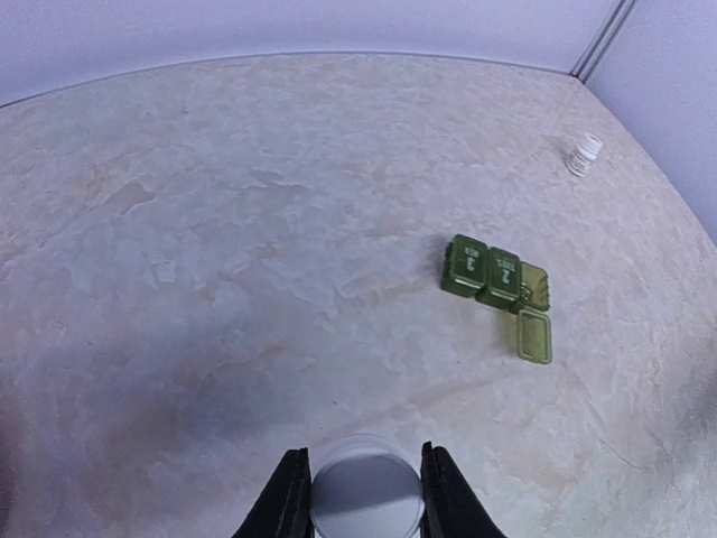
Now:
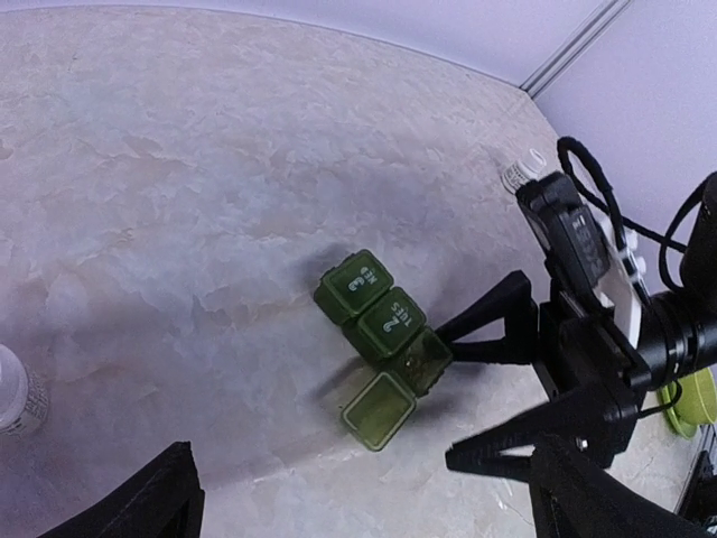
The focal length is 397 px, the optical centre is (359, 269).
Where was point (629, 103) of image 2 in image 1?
[671, 71]
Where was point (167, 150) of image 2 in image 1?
[288, 178]
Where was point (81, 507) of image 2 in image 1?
[257, 459]
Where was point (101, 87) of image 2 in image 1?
[216, 134]
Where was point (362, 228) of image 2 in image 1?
[455, 221]
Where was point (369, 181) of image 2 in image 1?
[454, 182]
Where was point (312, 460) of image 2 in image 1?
[440, 405]
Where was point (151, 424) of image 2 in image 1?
[313, 387]
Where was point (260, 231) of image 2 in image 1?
[376, 233]
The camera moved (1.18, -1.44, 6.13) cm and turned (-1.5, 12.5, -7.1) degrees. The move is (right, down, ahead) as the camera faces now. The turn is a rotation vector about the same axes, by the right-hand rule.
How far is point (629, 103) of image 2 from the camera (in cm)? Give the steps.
In image 1: (671, 71)
Lens distortion: too large to triangulate
Depth ≈ 56.7 cm
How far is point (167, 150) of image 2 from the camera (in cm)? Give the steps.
In image 1: (288, 178)
Lens distortion: too large to triangulate
Depth ≈ 23.1 cm
